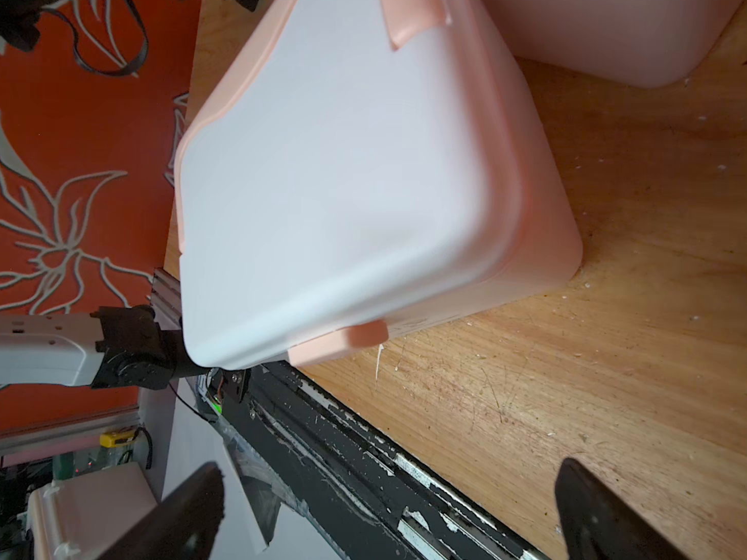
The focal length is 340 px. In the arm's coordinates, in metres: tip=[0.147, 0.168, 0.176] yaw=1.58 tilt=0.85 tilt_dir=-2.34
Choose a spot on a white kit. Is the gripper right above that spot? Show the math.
White kit: pixel (346, 187)
Going straight down, the gripper lands at: (554, 388)
Error right in the image: about -0.026 m
Error up in the image: about 0.084 m
Image right, in the arm's axes = (cos(yaw), sin(yaw)) = (cos(1.58), sin(1.58)) = (-0.009, 1.000)
Image up, in the arm's axes = (-sin(yaw), cos(yaw)) = (-1.000, -0.009)
Move = error right * image right + error up * image up = -0.026 * (-0.009, 1.000) + 0.084 * (-1.000, -0.009) = (-0.084, -0.027) m
Goal = tip + move = (0.147, 0.168) + (-0.084, -0.027) = (0.063, 0.141) m
Distance to move = sqrt((-0.084)^2 + (-0.027)^2) = 0.088 m
Lined up (within 0.02 m)? 0.088 >= 0.02, so no
